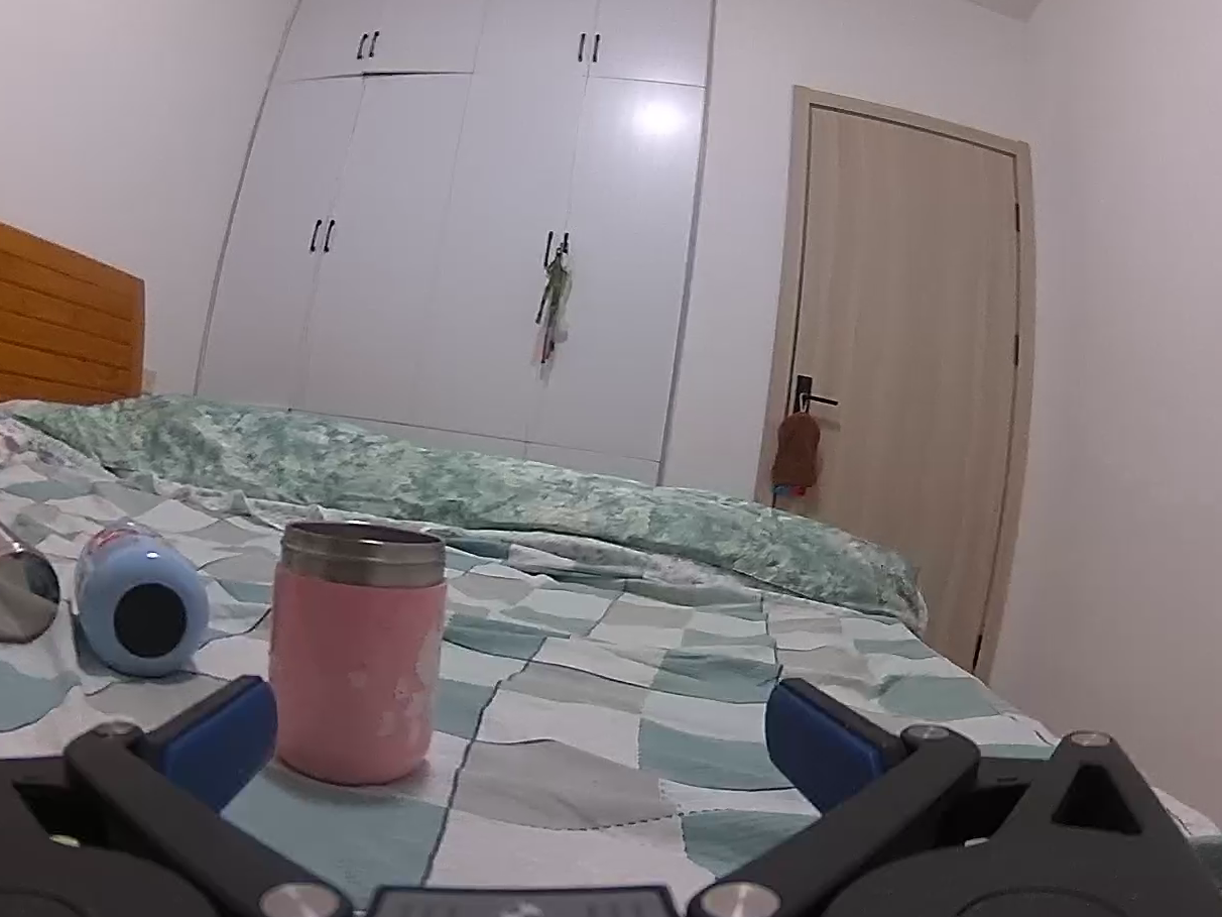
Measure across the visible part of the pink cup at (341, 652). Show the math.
Physical span ≈ 7.8 cm
Edges: (269, 646), (440, 662)
Span in pixels = √((440 - 269)² + (662 - 646)²) = 172 px
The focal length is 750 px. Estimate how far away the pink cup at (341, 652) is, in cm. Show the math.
Depth = focal length · physical span / span in pixels = 750 · 7.8 / 172 = 34.0 cm
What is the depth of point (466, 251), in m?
2.437
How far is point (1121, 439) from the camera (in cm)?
155.7
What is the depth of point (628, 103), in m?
2.333
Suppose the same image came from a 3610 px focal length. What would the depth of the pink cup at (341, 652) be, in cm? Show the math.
Depth = focal length · physical span / span in pixels = 3610 · 7.8 / 172 = 163.7 cm
